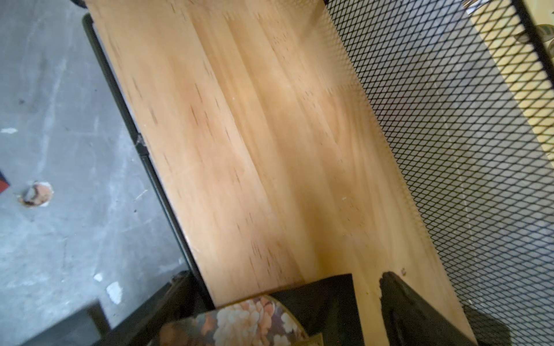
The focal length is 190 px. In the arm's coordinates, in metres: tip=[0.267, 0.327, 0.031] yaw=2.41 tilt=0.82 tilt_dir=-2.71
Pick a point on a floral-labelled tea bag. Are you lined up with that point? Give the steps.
Floral-labelled tea bag: pixel (240, 323)
Where the gripper would land if lowered vertically: (276, 280)
Offset right in the picture ≈ -0.022 m
Offset up in the picture ≈ -0.009 m
Picture right, in the arm's axes = (cos(yaw), sin(yaw)) = (cos(2.41), sin(2.41)) = (-0.744, 0.668)
Picture up, in the arm's axes = (-sin(yaw), cos(yaw)) = (-0.668, -0.744)
Move = offset right × picture right + offset up × picture up = -0.022 × (-0.744, 0.668) + (-0.009) × (-0.668, -0.744) = (0.022, -0.008) m
New position = tip + move = (0.267, 0.327) + (0.022, -0.008) = (0.289, 0.319) m
Length of the move = √(0.022² + (-0.008)²) = 0.023 m
Lined up (within 0.02 m)? 0.023 ≥ 0.02, so no
